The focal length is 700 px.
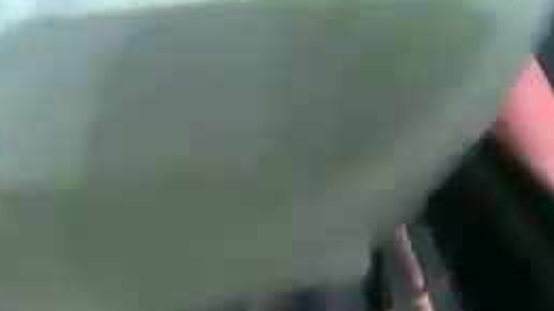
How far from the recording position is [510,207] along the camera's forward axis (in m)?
0.104

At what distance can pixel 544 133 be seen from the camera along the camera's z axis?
15.5 cm

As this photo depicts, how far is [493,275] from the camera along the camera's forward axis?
0.105 m

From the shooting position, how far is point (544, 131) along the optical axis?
0.509 ft
